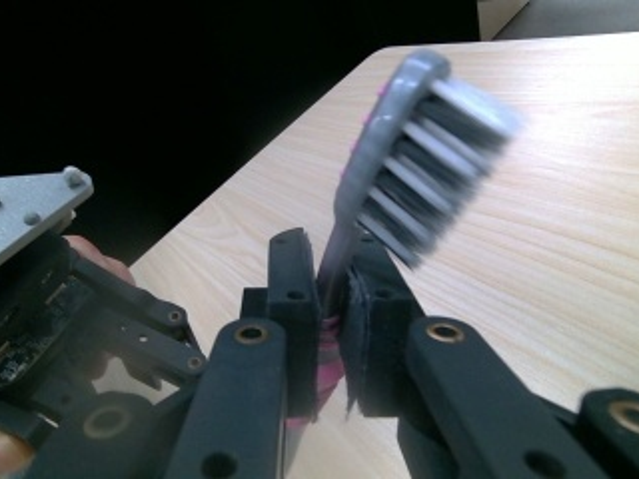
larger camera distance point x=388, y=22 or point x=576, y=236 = Point x=388, y=22
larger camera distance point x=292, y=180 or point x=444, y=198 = Point x=292, y=180
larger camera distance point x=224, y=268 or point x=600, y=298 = Point x=224, y=268
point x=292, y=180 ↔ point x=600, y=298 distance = 31.3 centimetres
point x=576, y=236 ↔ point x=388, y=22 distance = 100.6 centimetres
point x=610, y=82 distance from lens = 36.2 centimetres
